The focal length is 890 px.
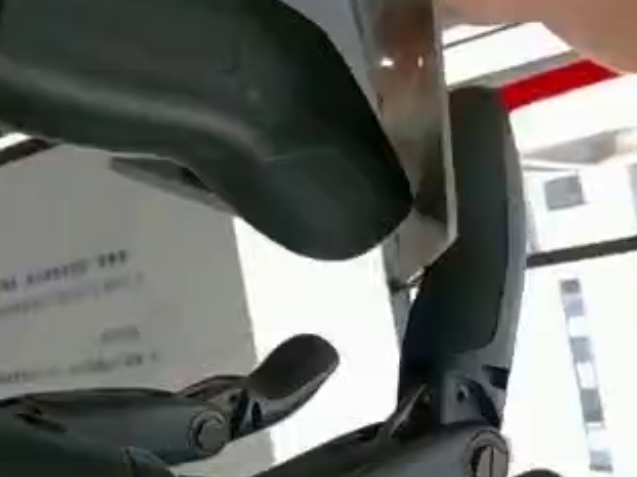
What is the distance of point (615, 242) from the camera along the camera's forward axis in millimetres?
3740

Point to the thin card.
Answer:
(422, 62)

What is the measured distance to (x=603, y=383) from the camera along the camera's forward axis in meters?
3.769

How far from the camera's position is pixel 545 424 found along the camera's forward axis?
154.83 inches

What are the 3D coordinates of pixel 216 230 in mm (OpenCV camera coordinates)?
(-359, -27, 3288)

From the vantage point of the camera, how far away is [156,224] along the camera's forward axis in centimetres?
345.1

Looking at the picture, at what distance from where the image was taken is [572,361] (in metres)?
3.857

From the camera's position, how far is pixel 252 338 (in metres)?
3.206

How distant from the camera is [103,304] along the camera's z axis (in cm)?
362.7

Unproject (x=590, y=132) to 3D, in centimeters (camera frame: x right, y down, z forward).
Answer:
(120.2, -46.8, 380.7)

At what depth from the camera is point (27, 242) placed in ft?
12.654
